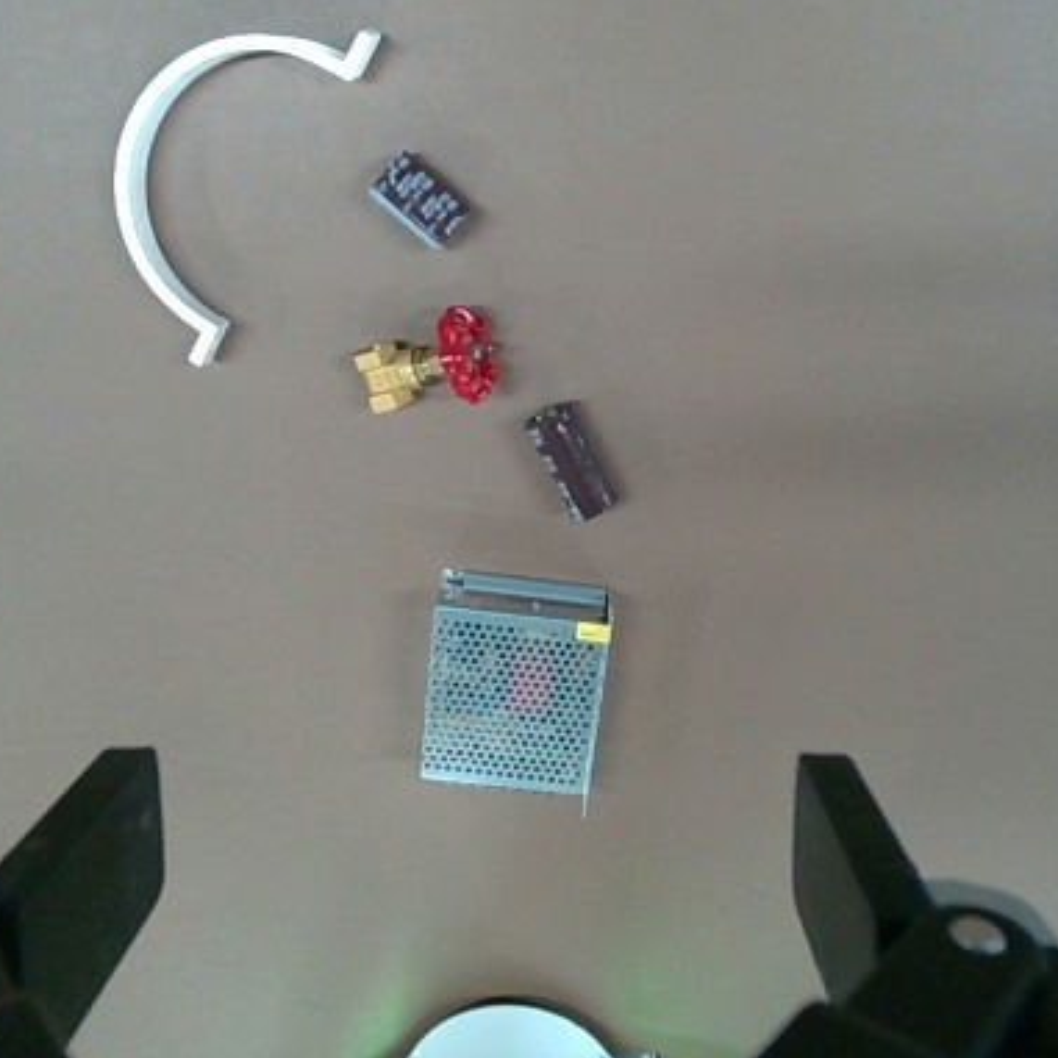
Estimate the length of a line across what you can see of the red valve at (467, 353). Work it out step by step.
Physical size ≈ 5.1 cm
Edge pixels: (461, 308), (475, 404)
Size in pixels = sqrt((475 - 461)^2 + (404 - 308)^2) = 97 px
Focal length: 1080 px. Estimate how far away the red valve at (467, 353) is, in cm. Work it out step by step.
Distance from the camera = focal length * physical size / size in pixels = 1080 * 5.1 / 97 = 56.8 cm
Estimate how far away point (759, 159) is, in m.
0.569
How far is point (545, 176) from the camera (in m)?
0.575
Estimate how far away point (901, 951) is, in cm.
10.4
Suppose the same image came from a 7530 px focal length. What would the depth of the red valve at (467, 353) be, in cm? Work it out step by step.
Distance from the camera = focal length * physical size / size in pixels = 7530 * 5.1 / 97 = 395.9 cm
